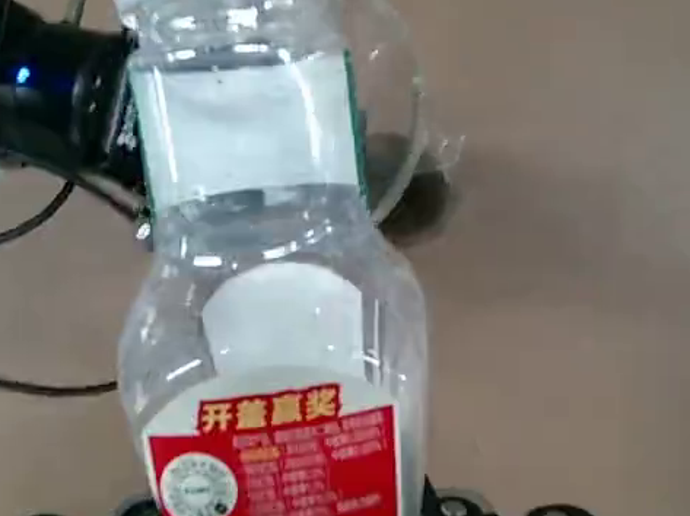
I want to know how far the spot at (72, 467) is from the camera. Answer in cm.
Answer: About 68.1cm.
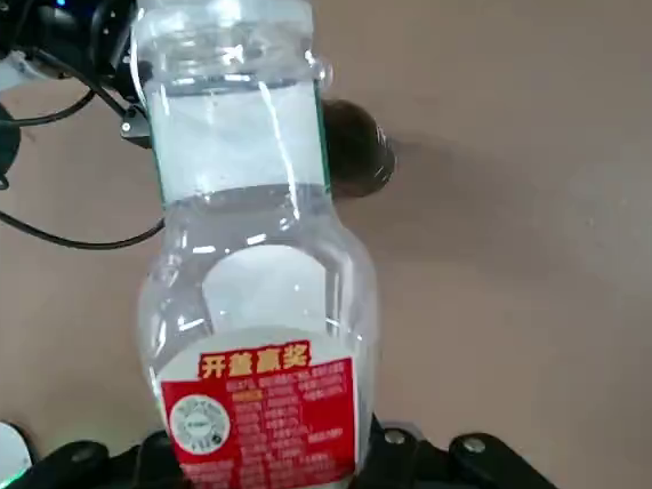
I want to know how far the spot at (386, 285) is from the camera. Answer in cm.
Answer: About 57.6cm.
